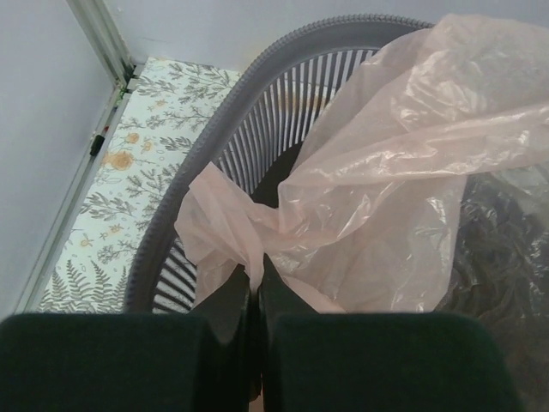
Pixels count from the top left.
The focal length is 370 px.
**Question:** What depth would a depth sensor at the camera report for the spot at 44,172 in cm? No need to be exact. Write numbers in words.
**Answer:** Forty-seven centimetres

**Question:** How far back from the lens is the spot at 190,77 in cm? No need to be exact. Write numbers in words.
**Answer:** Fifty-seven centimetres

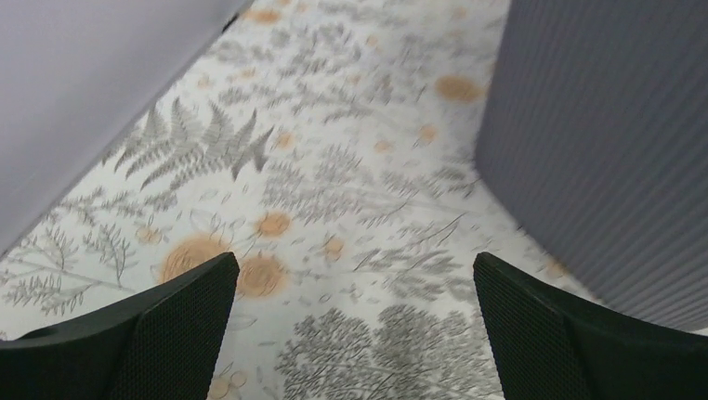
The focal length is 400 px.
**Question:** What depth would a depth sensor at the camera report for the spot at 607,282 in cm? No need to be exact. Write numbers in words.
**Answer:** Twenty-three centimetres

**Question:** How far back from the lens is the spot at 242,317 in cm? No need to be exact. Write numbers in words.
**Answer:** Twenty-three centimetres

